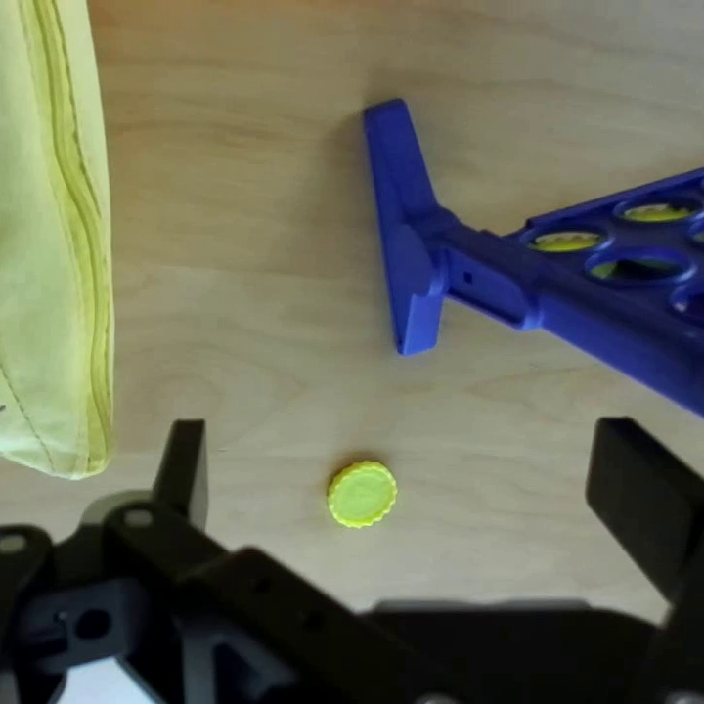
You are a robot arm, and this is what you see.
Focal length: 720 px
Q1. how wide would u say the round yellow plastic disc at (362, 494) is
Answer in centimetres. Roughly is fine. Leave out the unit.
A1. 3

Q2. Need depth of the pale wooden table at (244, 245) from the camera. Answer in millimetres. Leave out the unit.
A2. 264

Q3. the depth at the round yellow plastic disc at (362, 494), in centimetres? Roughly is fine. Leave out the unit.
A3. 32

